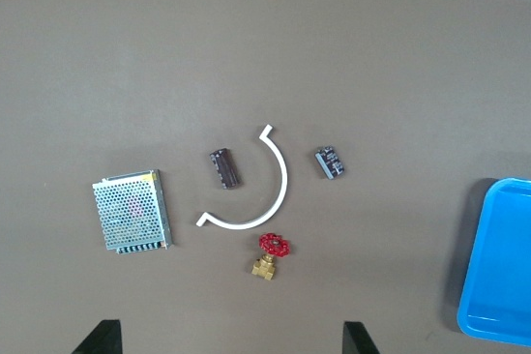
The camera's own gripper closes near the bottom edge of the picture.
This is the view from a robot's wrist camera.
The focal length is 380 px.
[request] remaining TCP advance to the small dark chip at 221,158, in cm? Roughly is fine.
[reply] 44 centimetres.
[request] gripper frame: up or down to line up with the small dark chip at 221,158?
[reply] Up.
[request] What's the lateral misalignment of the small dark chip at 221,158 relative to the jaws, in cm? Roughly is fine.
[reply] Left: 4 centimetres.
